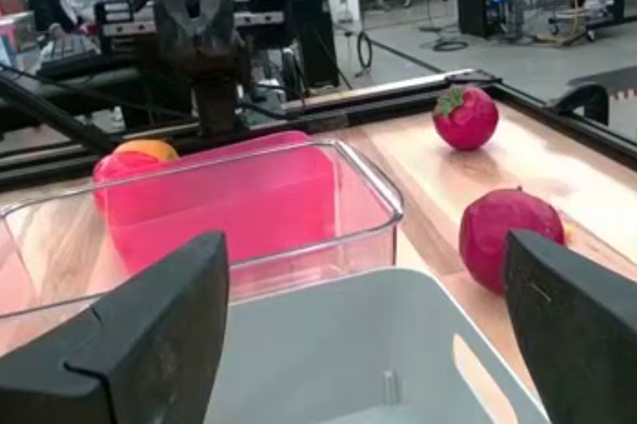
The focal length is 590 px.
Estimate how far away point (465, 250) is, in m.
0.392
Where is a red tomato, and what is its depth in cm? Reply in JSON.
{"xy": [468, 110], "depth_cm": 61.0}
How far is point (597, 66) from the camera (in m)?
3.764
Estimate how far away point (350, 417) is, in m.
0.308
